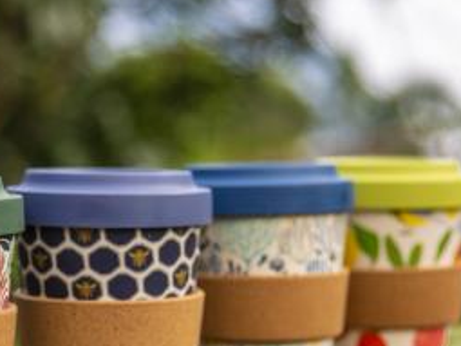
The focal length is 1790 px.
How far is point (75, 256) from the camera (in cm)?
76.0
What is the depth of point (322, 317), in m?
0.835
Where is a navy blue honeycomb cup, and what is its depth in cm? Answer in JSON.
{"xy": [111, 270], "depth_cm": 75.8}
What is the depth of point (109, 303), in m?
0.757
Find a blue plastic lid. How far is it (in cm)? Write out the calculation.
Location: (112, 198)
Edge pixels: (9, 189), (210, 201)
Span in the image = √((210 − 9)² + (201 − 189)²) = 201 px
Physical span ≈ 8.5 cm
Distance from the camera = focal length × physical span ÷ span in the image = 1790 × 8.5 ÷ 201 = 75.7 cm
